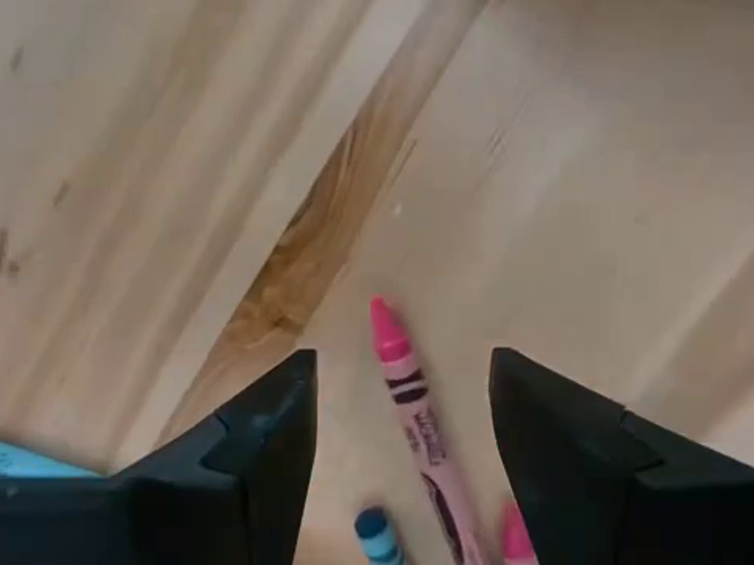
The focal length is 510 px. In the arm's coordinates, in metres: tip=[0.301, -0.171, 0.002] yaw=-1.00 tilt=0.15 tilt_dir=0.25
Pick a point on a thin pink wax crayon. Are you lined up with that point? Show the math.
Thin pink wax crayon: at (406, 379)
Going straight down, the gripper lands at: (403, 362)
Error right in the image ≈ 0.001 m
Error up in the image ≈ -0.004 m
Image right, in the arm's axes = (cos(yaw), sin(yaw)) = (cos(-1.00), sin(-1.00)) = (0.540, -0.841)
Image up, in the arm's axes = (-sin(yaw), cos(yaw)) = (0.841, 0.540)
Move = error right × image right + error up × image up = 0.001 × (0.540, -0.841) + (-0.004) × (0.841, 0.540) = (-0.003, -0.003) m
Target = tip + move = (0.301, -0.171) + (-0.003, -0.003) = (0.298, -0.174) m
Distance to move = √((-0.003)² + (-0.003)²) = 0.004 m
Lined up (within 0.02 m)? 0.004 < 0.02, so yes
